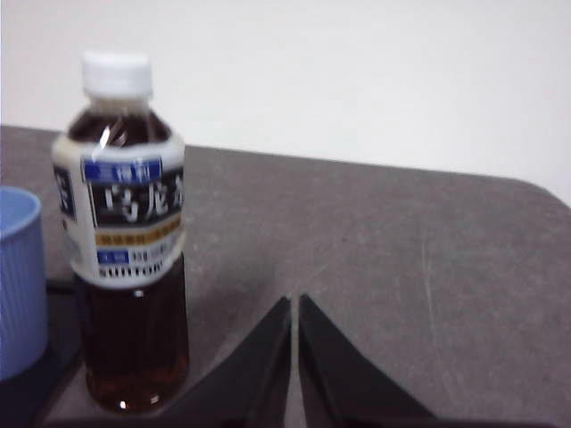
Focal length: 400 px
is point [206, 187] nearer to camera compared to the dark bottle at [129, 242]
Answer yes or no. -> no
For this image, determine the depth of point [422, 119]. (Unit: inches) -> about 27.1in
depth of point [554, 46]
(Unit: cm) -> about 63.3cm
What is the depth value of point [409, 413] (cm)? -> about 6.7cm
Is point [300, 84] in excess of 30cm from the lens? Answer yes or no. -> yes
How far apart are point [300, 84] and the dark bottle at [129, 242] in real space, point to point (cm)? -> about 52.5cm
